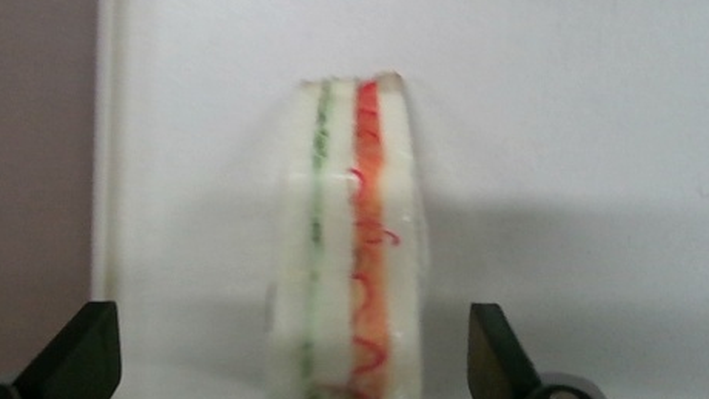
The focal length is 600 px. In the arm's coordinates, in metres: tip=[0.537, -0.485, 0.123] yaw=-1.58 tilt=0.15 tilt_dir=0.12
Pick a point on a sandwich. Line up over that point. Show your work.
Sandwich: pixel (349, 251)
Going straight down, the gripper lands at: (306, 282)
Error right in the picture ≈ 0.013 m
Error up in the picture ≈ 0.008 m
Picture right, in the arm's axes = (cos(yaw), sin(yaw)) = (cos(-1.58), sin(-1.58)) = (-0.009, -1.000)
Picture up, in the arm's axes = (-sin(yaw), cos(yaw)) = (1.000, -0.009)
Move = error right · picture right + error up · picture up = 0.013 · (-0.009, -1.000) + 0.008 · (1.000, -0.009) = (0.008, -0.013) m
Goal = tip + move = (0.537, -0.485) + (0.008, -0.013) = (0.545, -0.498) m
Length of the move = √(0.008² + (-0.013)²) = 0.015 m
Lined up already (within 0.02 m)? 0.015 < 0.02, so yes
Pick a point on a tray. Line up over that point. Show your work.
Tray: pixel (617, 80)
Going straight down, the gripper lands at: (306, 282)
Error right in the picture ≈ 0.135 m
Error up in the picture ≈ 0.067 m
Picture right, in the arm's axes = (cos(yaw), sin(yaw)) = (cos(-1.58), sin(-1.58)) = (-0.009, -1.000)
Picture up, in the arm's axes = (-sin(yaw), cos(yaw)) = (1.000, -0.009)
Move = error right · picture right + error up · picture up = 0.135 · (-0.009, -1.000) + 0.067 · (1.000, -0.009) = (0.066, -0.136) m
Goal = tip + move = (0.537, -0.485) + (0.066, -0.136) = (0.603, -0.621) m
Length of the move = √(0.066² + (-0.136)²) = 0.151 m
Lined up already (within 0.02 m)? 0.151 ≥ 0.02, so no
